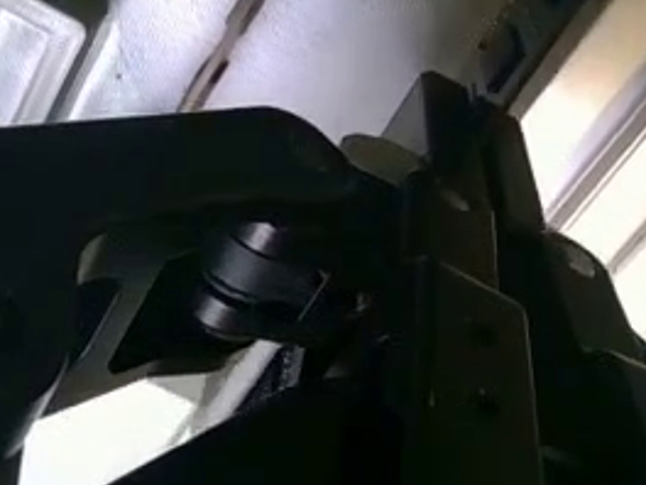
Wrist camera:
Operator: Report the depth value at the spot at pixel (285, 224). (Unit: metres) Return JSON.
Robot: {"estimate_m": 0.106}
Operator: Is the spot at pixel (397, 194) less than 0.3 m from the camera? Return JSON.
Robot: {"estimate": true}
